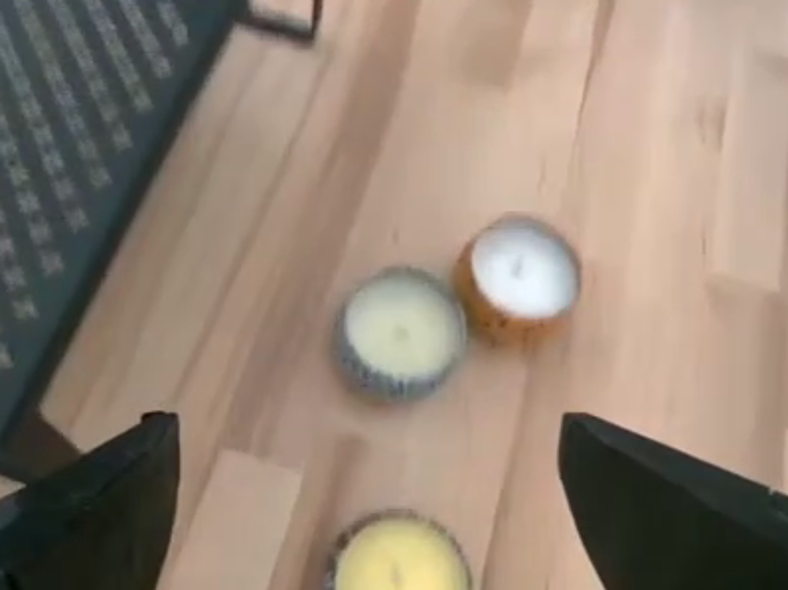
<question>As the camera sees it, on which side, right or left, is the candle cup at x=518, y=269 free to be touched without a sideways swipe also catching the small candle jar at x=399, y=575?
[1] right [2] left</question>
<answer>1</answer>
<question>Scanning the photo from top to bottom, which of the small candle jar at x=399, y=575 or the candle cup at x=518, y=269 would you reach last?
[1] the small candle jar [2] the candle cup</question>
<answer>1</answer>
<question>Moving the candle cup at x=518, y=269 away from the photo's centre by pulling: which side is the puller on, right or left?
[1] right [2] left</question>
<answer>1</answer>
